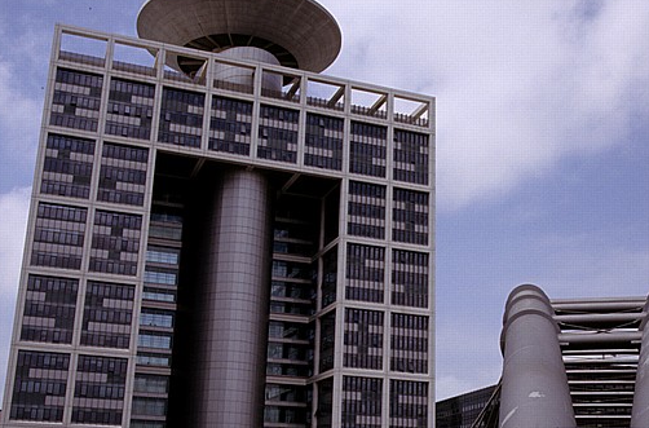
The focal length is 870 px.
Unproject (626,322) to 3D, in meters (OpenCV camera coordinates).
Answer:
(12.82, 4.62, 36.43)

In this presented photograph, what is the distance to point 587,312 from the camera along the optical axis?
37638 mm

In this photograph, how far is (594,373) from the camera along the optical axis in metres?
42.3

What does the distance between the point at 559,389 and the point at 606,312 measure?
10918 millimetres

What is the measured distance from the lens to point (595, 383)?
4388 centimetres

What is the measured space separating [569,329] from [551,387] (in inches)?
473

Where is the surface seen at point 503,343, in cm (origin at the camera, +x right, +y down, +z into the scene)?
(734, 530, 3530)

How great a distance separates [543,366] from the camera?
95.8 ft

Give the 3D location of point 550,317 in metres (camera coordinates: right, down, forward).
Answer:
(8.75, 4.02, 33.39)

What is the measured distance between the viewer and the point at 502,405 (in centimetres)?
2951

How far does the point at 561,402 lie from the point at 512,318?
661 cm

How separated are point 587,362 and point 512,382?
13.3 m

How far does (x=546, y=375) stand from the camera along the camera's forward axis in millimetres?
28756

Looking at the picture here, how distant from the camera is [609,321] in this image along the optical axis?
36640mm

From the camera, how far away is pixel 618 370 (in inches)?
1636

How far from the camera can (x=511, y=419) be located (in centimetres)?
2736
